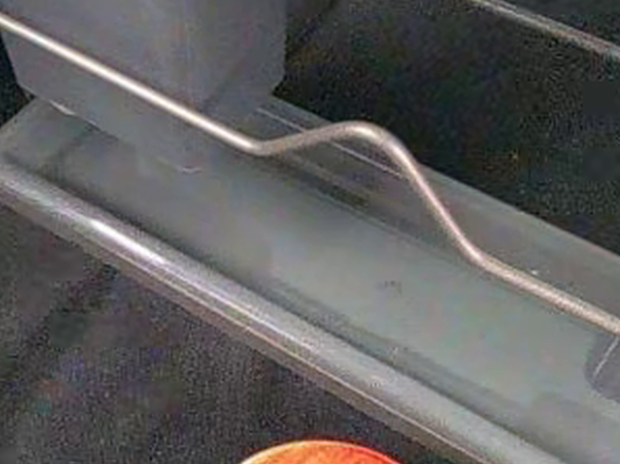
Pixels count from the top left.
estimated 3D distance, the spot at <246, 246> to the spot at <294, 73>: 7.4 cm
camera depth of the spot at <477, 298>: 21.5 cm
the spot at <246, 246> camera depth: 21.8 cm
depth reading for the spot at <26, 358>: 20.8 cm
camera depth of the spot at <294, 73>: 26.7 cm
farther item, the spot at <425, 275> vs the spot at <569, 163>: the spot at <569, 163>
